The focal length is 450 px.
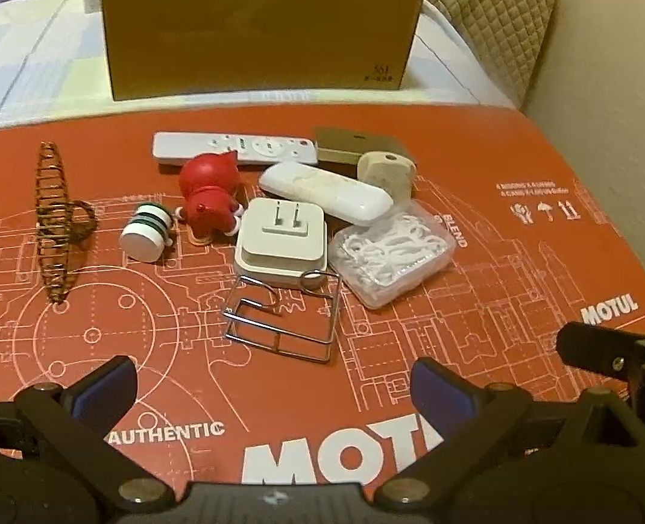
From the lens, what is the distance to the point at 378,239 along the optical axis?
31.8 cm

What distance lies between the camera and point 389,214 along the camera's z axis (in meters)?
0.326

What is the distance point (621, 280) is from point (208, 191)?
39.4 cm

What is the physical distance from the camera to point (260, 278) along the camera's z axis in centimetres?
30.3

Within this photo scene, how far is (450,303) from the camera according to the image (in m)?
0.327

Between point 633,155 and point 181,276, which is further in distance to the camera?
point 633,155

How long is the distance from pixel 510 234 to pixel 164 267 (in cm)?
29.7

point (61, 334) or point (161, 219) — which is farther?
point (161, 219)

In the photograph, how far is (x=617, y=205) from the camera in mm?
860

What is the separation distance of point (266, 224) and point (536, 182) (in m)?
0.318

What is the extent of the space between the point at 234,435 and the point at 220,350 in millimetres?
57

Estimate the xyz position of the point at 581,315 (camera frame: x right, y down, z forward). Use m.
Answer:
(0.225, 0.047, 0.341)

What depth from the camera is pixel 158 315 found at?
27.8cm

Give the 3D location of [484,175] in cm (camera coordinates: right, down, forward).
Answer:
(16.8, -8.7, 43.8)

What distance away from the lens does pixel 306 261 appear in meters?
0.295

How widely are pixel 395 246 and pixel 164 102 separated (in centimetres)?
28.5

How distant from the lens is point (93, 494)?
0.058m

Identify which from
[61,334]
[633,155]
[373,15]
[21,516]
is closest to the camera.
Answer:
[21,516]

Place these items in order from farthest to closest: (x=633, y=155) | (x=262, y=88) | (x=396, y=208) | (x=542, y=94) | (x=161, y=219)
(x=542, y=94) > (x=633, y=155) > (x=262, y=88) > (x=396, y=208) > (x=161, y=219)

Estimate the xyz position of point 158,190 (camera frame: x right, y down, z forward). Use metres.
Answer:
(-0.134, -0.058, 0.348)

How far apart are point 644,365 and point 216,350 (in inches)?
9.15

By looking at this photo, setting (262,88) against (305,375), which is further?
(262,88)

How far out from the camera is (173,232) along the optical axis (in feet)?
1.062
